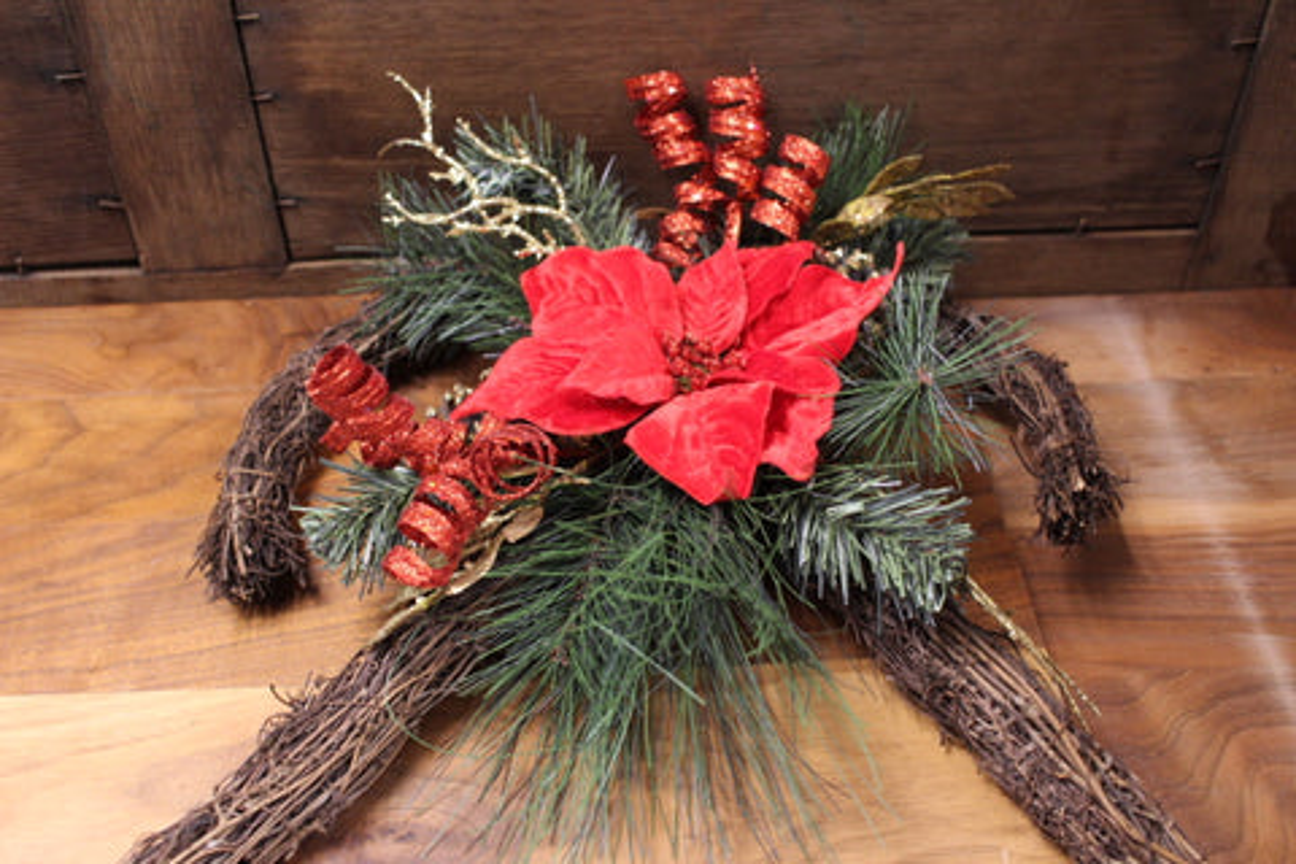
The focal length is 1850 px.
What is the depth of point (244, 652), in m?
1.058
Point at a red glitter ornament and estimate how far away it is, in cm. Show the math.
Pixel: (433, 457)
Endpoints: (317, 368), (487, 514)
Size in the image = sqrt((487 - 317)^2 + (514 - 368)^2) = 224 px
Real size: about 12.0 cm
Distance from the camera = focal length * real size / size in the image = 1850 * 12.0 / 224 = 99.1 cm
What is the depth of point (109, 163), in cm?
120.2
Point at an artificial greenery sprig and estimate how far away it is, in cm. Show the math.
Pixel: (919, 384)
Endpoints: (884, 465), (946, 276)
Size in the image = sqrt((946 - 884)^2 + (465 - 276)^2) = 199 px
Real size: about 10.9 cm
Distance from the camera = focal length * real size / size in the image = 1850 * 10.9 / 199 = 101.3 cm
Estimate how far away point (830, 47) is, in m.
1.162
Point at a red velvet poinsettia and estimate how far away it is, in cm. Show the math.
Pixel: (684, 357)
Endpoints: (495, 368), (846, 352)
Size in the image = sqrt((846 - 495)^2 + (368 - 352)^2) = 351 px
Real size: about 19.1 cm
Distance from the camera = focal length * real size / size in the image = 1850 * 19.1 / 351 = 100.7 cm
